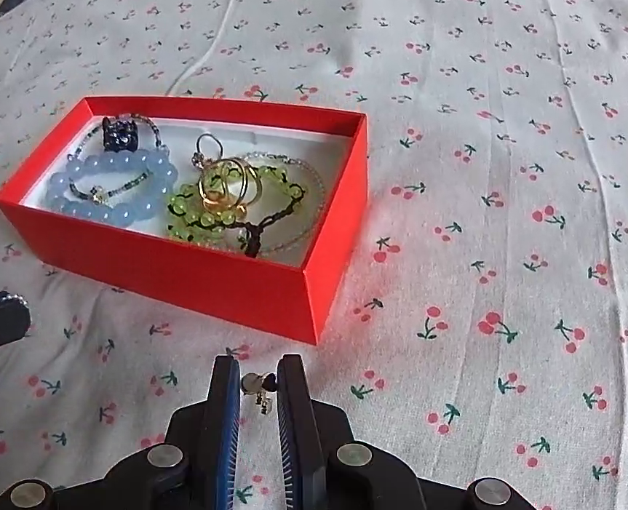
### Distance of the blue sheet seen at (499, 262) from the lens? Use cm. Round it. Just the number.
not in the image

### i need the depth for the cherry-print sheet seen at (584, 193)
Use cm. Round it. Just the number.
21

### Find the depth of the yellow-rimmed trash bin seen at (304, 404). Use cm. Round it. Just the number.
can't see any yellow-rimmed trash bin

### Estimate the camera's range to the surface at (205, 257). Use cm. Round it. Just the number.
16

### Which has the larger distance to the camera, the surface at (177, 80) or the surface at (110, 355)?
surface at (177, 80)

